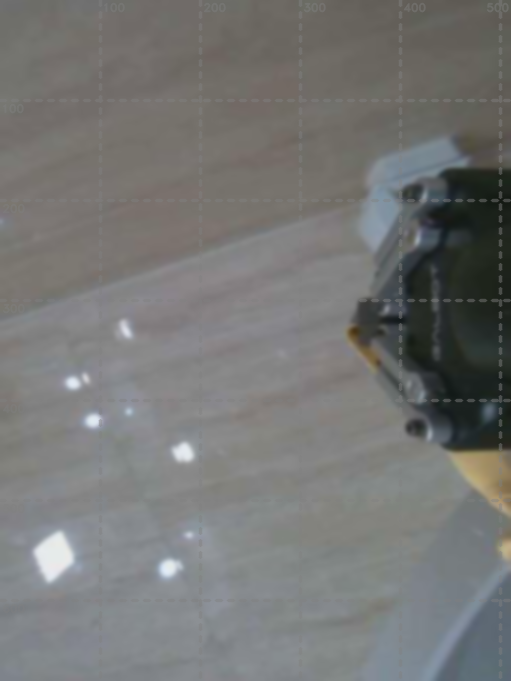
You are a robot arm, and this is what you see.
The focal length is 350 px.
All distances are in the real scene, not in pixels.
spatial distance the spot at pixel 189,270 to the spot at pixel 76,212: 25.1 cm.
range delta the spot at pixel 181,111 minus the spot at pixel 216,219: -23.9 cm.
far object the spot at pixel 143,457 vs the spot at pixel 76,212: The spot at pixel 143,457.
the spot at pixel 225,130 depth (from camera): 32.9 cm.
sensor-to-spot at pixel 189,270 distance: 64.0 cm.
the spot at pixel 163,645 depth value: 66.0 cm.
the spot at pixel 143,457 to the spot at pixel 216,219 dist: 44.6 cm.
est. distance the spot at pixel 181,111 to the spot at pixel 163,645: 86.1 cm.
